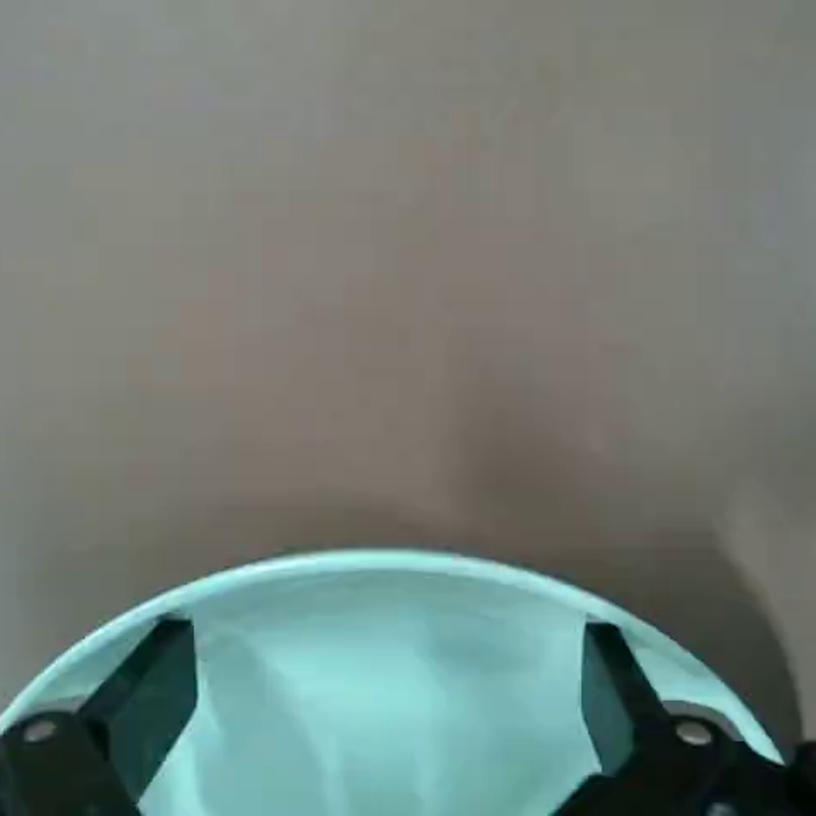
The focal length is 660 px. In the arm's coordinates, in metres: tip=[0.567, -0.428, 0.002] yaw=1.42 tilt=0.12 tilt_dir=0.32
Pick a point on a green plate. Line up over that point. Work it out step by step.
Green plate: pixel (391, 619)
Where the gripper would land: (393, 631)
Gap right in the picture ≈ 0.000 m
Gap up in the picture ≈ 0.006 m
Picture right, in the arm's axes = (cos(yaw), sin(yaw)) = (cos(1.42), sin(1.42)) = (0.150, 0.989)
Picture up, in the arm's axes = (-sin(yaw), cos(yaw)) = (-0.989, 0.150)
Move = gap right × picture right + gap up × picture up = 0.000 × (0.150, 0.989) + 0.006 × (-0.989, 0.150) = (-0.006, 0.001) m
Target = tip + move = (0.567, -0.428) + (-0.006, 0.001) = (0.561, -0.427) m
Length of the move = √((-0.006)² + 0.001²) = 0.006 m
Already lined up (within 0.02 m)? 0.006 < 0.02, so yes
